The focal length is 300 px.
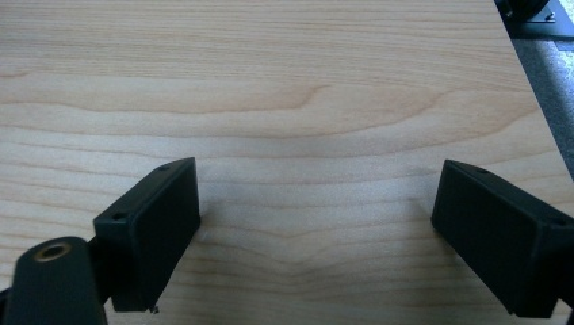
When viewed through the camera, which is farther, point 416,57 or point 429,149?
point 416,57

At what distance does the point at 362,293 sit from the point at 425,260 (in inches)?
0.97

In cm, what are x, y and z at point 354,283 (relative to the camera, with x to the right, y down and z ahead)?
(2.2, 4.0, 9.5)

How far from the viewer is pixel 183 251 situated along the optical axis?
0.079 m

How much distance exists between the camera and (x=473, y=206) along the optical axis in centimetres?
7.5

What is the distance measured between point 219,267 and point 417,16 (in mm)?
153

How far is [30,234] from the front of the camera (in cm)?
10.2

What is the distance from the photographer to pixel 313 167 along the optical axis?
113 mm

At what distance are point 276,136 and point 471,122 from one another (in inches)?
3.22

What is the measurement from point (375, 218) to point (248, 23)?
0.372 ft

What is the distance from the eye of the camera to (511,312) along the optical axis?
0.208 feet

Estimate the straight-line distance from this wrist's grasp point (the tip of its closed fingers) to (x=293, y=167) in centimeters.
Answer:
0.8

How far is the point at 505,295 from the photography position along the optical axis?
0.065m

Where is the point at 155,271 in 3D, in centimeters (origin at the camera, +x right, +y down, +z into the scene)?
(-2.8, 2.4, 6.3)

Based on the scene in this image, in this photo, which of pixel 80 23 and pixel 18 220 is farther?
pixel 80 23

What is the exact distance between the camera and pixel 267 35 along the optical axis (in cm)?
14.5

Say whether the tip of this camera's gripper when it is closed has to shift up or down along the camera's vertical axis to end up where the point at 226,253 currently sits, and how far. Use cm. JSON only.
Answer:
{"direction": "down", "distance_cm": 2.4}

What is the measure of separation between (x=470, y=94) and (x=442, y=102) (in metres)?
0.015

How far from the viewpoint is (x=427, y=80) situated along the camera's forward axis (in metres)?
0.132

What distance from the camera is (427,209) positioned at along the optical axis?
0.106 m

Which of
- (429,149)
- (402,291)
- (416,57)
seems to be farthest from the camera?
(416,57)

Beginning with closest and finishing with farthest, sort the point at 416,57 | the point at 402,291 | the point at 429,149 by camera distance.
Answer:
the point at 402,291, the point at 429,149, the point at 416,57

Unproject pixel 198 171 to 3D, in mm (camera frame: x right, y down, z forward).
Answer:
(-34, 3, 112)

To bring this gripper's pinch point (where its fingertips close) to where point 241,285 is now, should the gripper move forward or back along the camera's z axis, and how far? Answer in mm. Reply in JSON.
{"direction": "back", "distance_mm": 17}

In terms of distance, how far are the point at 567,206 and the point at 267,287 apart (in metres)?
0.112

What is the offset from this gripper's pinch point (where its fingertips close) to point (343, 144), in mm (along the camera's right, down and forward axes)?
(14, -14, 5)
